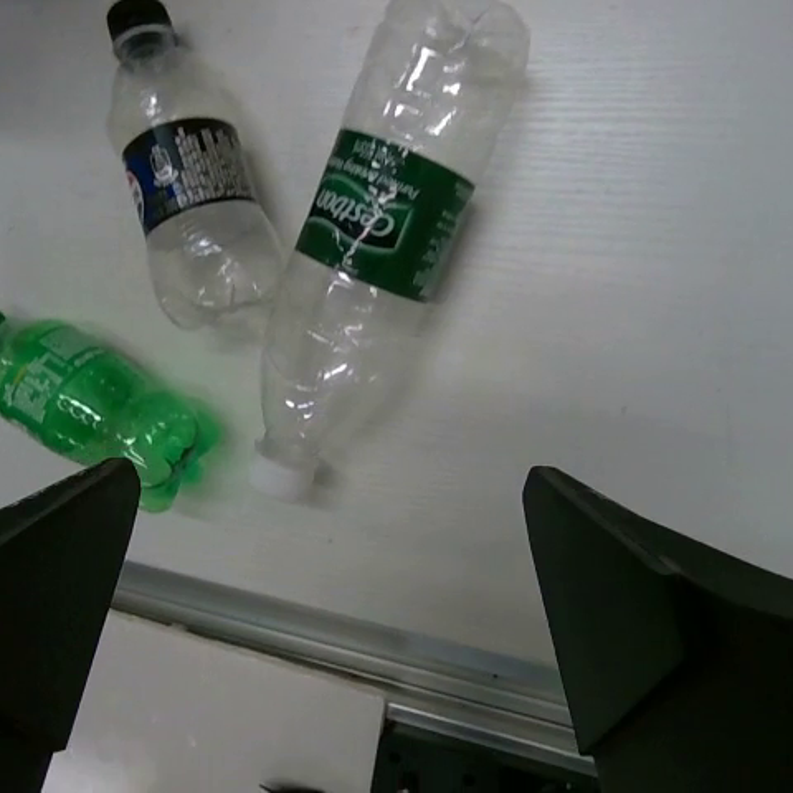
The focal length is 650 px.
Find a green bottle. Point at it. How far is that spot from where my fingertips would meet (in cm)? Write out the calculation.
Where the fingertips would meet: pixel (329, 478), depth ≈ 14.9 cm
Green bottle: pixel (94, 408), depth ≈ 31.9 cm
Ahead = object depth - fingertip depth = 31.9 - 14.9 = 17.0 cm
Right of the fingertips ≈ -12.3 cm
Down from the fingertips ≈ -1.5 cm
Straight-line distance = √(ahead² + right² + down²) = √(17.0² + (-12.3)² + (-1.5)²) = 21.0 cm
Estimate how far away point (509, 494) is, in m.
0.32
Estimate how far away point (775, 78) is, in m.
0.26
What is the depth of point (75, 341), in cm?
33.5
